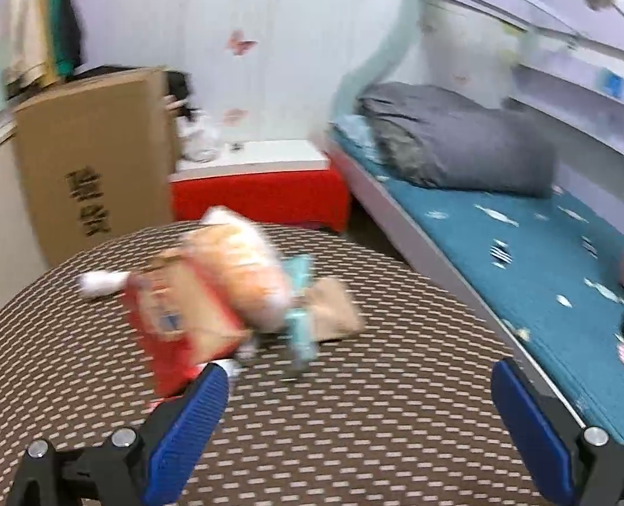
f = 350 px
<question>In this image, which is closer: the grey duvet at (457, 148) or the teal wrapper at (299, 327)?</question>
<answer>The teal wrapper, it seems.</answer>
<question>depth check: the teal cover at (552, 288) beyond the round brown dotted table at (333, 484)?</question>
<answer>Yes</answer>
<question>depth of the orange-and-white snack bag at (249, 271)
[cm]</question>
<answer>The camera is 23.7 cm from the orange-and-white snack bag at (249, 271).</answer>
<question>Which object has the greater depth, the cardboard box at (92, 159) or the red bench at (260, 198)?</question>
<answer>Probably the red bench.</answer>
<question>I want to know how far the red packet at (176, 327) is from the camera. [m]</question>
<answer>The depth is 0.214 m.</answer>
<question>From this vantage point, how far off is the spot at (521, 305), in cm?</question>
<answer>Looks like 74.0 cm.</answer>
